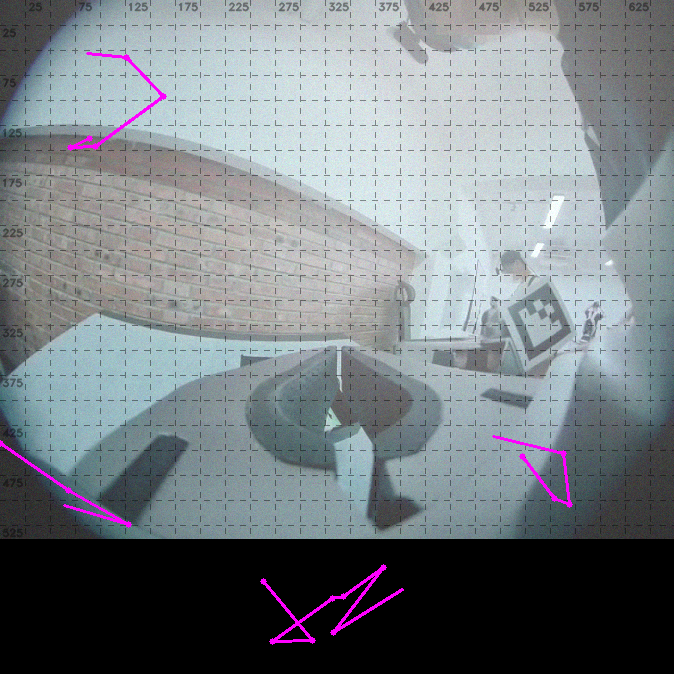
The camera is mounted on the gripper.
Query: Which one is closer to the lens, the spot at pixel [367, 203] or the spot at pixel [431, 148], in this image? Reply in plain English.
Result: The spot at pixel [367, 203], it seems.
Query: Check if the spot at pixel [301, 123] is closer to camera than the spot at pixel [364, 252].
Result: yes
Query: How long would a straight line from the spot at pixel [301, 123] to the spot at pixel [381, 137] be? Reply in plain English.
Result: Approximately 53.1 centimeters.
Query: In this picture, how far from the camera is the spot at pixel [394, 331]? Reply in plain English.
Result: About 123.9 centimeters from the camera.
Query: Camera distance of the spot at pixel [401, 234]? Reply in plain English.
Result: Maybe 95.4 centimeters.
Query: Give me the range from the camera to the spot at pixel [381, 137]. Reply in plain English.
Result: Roughly 78.3 centimeters from the viewpoint.
